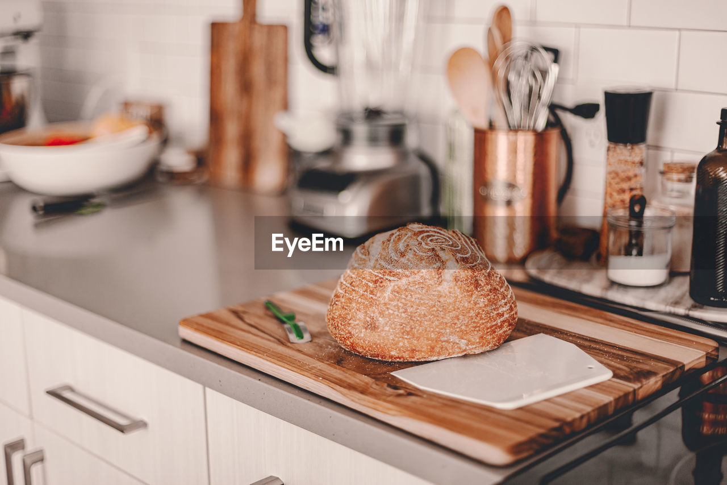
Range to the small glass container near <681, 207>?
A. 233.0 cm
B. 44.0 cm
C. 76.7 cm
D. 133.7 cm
D. 133.7 cm

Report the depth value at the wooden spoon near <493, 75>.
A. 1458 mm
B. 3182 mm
A. 1458 mm

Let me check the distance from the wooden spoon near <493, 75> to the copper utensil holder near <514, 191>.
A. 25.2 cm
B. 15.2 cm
B. 15.2 cm

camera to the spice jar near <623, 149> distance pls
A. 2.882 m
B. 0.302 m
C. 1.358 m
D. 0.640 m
C. 1.358 m

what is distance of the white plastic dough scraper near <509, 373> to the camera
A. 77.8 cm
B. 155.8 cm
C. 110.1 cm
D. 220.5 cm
C. 110.1 cm

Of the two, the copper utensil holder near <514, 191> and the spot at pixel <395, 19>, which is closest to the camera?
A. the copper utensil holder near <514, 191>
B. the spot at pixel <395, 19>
A. the copper utensil holder near <514, 191>

